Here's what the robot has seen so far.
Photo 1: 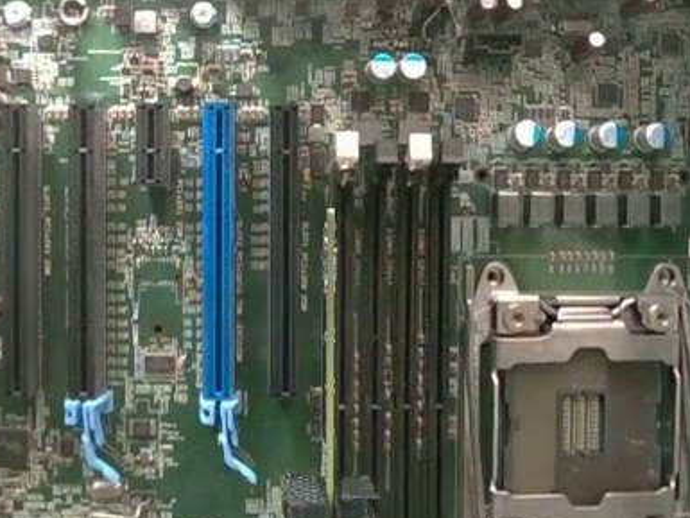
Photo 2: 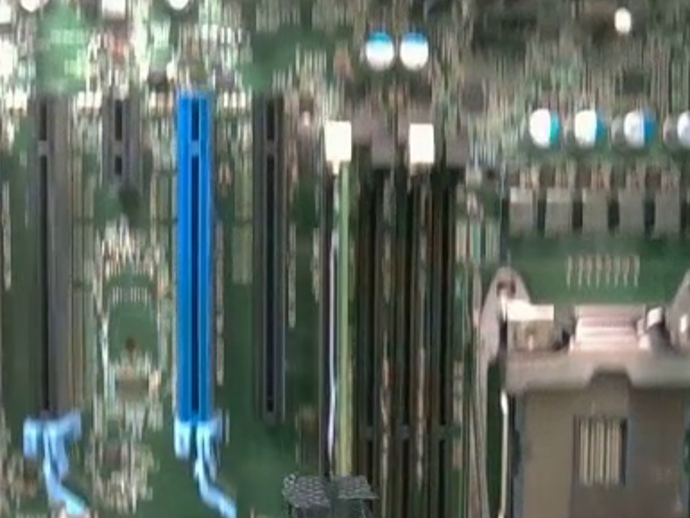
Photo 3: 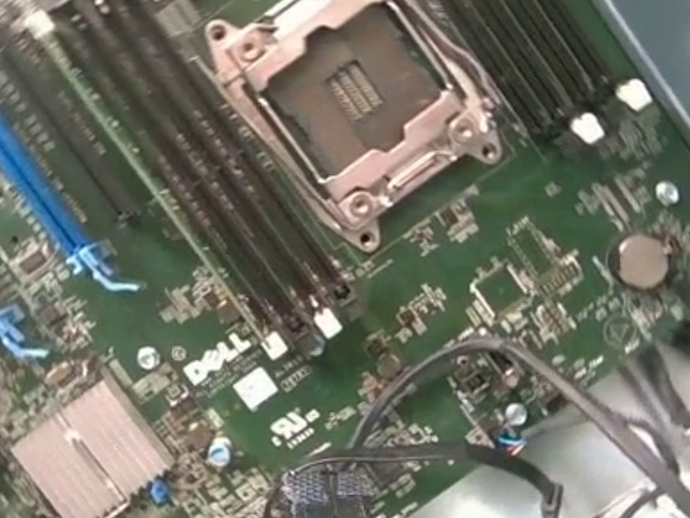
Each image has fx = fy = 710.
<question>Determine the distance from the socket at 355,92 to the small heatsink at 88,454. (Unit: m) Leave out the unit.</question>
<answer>0.166</answer>
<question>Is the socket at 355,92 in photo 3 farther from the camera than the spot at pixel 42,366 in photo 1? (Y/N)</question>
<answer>Y</answer>
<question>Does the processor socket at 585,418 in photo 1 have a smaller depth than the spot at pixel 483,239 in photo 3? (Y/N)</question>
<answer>Y</answer>
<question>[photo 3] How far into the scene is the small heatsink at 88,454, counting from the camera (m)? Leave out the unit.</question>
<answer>0.256</answer>
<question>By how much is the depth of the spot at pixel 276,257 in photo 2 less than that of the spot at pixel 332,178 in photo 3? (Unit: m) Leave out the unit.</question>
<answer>0.060</answer>
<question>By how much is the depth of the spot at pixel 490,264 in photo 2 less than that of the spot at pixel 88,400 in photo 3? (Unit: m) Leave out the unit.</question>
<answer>0.047</answer>
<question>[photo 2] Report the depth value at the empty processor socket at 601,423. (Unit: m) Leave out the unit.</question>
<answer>0.210</answer>
